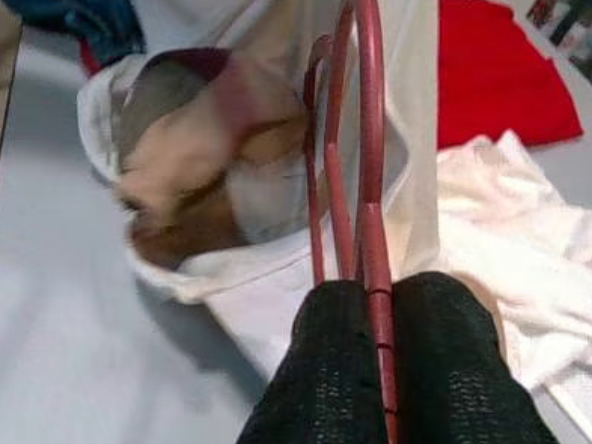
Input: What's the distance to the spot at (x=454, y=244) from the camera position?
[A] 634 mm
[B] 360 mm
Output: [B] 360 mm
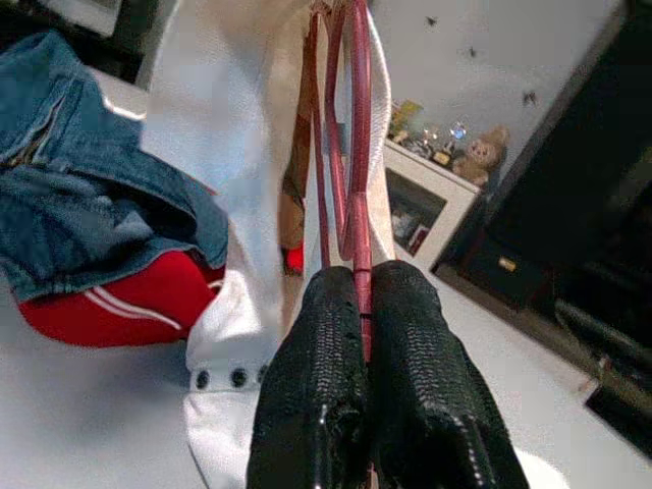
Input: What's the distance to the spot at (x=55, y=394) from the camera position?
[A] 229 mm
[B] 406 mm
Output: [A] 229 mm
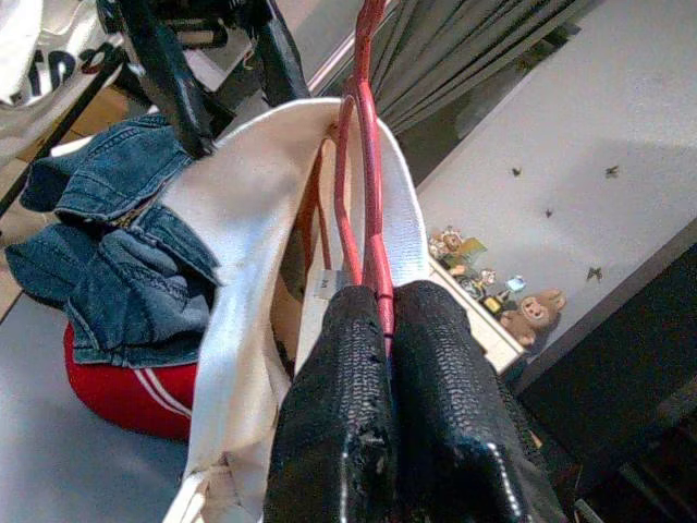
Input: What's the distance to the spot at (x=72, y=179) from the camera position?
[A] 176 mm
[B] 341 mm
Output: [B] 341 mm
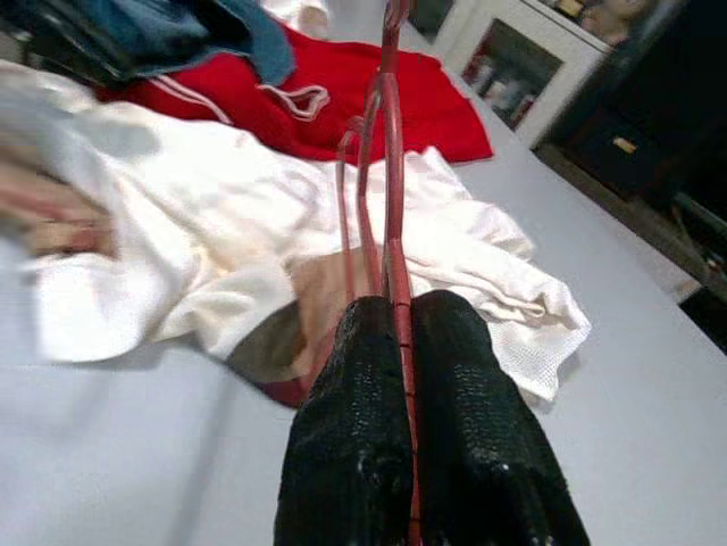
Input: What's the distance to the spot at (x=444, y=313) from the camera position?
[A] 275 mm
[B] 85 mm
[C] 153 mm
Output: [B] 85 mm
